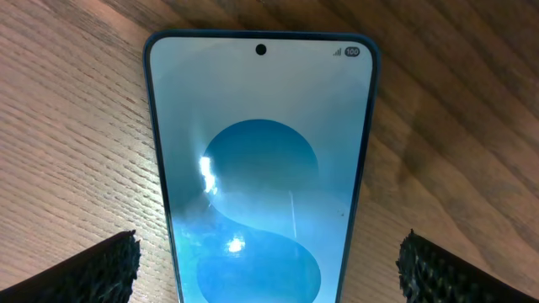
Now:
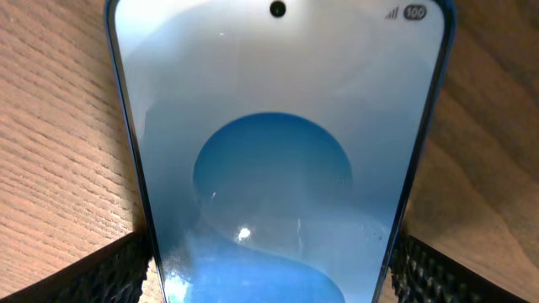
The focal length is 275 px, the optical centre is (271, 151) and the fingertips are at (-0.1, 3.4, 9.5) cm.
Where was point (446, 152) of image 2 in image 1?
[390, 149]
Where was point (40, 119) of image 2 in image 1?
[86, 126]
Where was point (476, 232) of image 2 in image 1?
[419, 213]
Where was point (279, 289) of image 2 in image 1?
[265, 259]
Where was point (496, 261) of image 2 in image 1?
[438, 235]
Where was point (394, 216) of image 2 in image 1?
[351, 196]
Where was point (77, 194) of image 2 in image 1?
[109, 184]
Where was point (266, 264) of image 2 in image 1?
[256, 238]
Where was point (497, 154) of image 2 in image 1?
[427, 149]
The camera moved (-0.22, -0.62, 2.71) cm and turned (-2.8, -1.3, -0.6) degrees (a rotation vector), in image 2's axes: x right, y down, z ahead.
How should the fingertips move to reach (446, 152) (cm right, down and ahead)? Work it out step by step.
In image 1: (390, 149)
Lens distortion: small
Corrected for the turn = (390, 149) rotated by (2.8, 1.3, 0.6) degrees = (398, 137)
Shift in x = 398 − 446 = -48 px
Pixels from centre = 398 − 271 = 127 px
Depth = (focal length × move right − pixels from centre × move ahead) ÷ shift = (275 × (-0.22) − 127 × 2.71) ÷ (-48) = (-60.5 − 344.17) ÷ (-48) = -404.67 ÷ (-48) = 8.4 cm
Right of the camera = (x − centre x) × depth ÷ focal length = (446 − 271) × 8.4 ÷ 275 = 5.3 cm
Down from the camera = (y − centre y) × depth ÷ focal length = (152 − 151) × 8.4 ÷ 275 = 0.0 cm
From the fingertips = (right, down, depth) − fingertips = (5.3, 0.0, 8.4) − (-0.1, 3.4, 9.5) = (5.4, -3.4, -1.1) cm
Would closing now pinch that exact spot? no
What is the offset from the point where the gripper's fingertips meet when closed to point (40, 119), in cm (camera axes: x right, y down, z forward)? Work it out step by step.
In image 1: (86, 126)
Lens distortion: small
Corrected for the turn = (86, 126) rotated by (2.8, 1.3, 0.6) degrees = (94, 111)
Shift in x = 94 − 40 = 54 px
Pixels from centre = 94 − 271 = -177 px
Depth = (focal length × move right − pixels from centre × move ahead) ÷ shift = (275 × (-0.22) − (-177) × 2.71) ÷ 54 = (-60.5 − (-479.67)) ÷ 54 = 419.17 ÷ 54 = 7.8 cm
Right of the camera = (x − centre x) × depth ÷ focal length = (40 − 271) × 7.8 ÷ 275 = -6.6 cm
Down from the camera = (y − centre y) × depth ÷ focal length = (119 − 151) × 7.8 ÷ 275 = -0.9 cm
From the fingertips = (right, down, depth) − fingertips = (-6.6, -0.9, 7.8) − (-0.1, 3.4, 9.5) = (-6.5, -4.3, -1.7) cm
Would closing now pinch that exact spot? no
